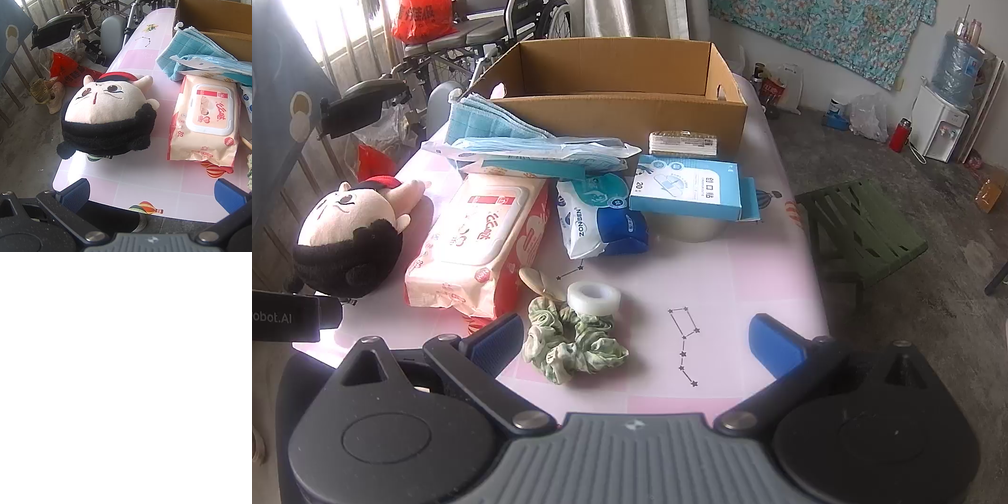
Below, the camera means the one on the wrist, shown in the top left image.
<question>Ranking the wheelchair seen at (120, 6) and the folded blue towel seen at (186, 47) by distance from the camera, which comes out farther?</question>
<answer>My answer is the wheelchair.</answer>
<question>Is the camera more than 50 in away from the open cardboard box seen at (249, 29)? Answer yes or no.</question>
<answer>No</answer>
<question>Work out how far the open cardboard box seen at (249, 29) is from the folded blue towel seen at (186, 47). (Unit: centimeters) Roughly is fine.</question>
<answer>approx 38 cm</answer>
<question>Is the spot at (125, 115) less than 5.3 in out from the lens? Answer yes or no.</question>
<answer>No</answer>
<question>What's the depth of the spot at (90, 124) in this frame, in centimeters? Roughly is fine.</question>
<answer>28 cm or so.</answer>
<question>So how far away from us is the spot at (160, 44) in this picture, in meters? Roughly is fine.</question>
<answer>About 0.54 m from the camera.</answer>
